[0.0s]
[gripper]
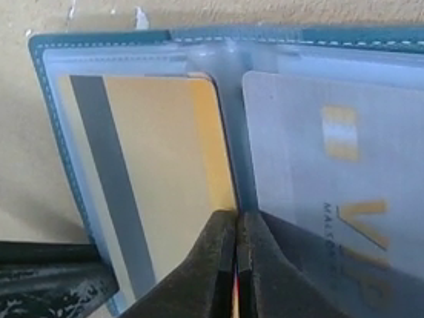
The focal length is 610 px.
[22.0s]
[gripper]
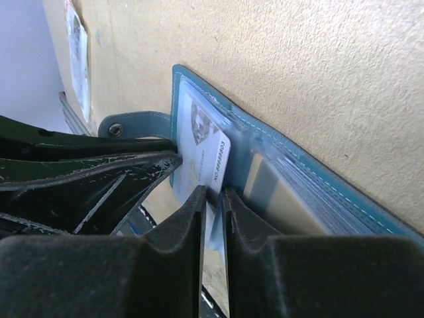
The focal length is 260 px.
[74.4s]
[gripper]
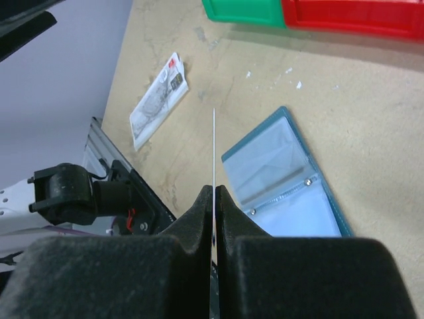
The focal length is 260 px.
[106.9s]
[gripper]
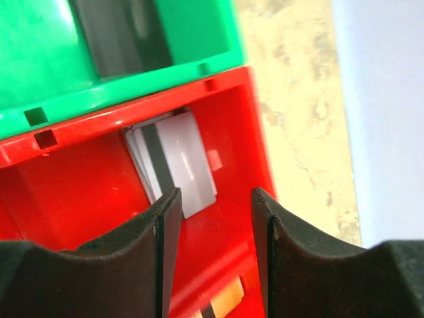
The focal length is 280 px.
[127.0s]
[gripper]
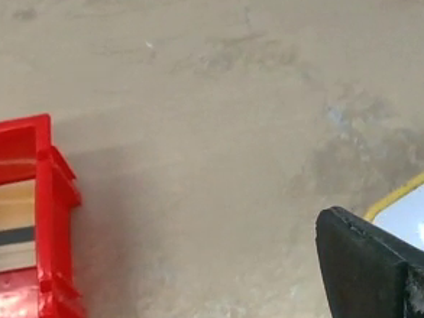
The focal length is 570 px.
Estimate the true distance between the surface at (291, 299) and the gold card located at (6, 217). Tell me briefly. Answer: roughly 22.1 cm
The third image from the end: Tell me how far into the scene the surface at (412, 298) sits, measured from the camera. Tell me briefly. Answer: That's 18.3 cm.
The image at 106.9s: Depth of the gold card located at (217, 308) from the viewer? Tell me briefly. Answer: It's roughly 27.5 cm from the lens.
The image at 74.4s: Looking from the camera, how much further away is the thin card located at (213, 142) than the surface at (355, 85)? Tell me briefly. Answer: Just about 11.6 cm.
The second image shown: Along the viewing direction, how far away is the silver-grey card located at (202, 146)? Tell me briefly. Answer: 14.5 cm from the camera.
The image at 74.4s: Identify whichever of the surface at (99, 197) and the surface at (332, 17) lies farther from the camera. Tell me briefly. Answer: The surface at (99, 197) is the farther one.
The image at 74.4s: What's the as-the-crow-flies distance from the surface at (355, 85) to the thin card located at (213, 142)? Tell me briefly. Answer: My estimate is 17.4 cm.
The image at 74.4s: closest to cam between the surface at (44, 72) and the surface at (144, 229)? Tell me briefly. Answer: Closer: the surface at (144, 229)
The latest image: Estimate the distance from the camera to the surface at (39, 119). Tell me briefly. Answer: The camera is 39.8 cm from the surface at (39, 119).
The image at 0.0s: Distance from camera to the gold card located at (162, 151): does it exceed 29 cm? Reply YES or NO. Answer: NO
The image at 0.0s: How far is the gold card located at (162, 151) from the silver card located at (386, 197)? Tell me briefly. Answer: ~6.1 cm
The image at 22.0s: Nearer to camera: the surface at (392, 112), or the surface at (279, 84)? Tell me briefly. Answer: The closer one is the surface at (392, 112).
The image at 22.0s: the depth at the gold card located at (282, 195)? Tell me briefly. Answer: Estimated at 11.0 cm.
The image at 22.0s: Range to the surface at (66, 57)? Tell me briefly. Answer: Around 44.4 cm.
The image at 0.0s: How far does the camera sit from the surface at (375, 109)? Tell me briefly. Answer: Its depth is about 10.9 cm.
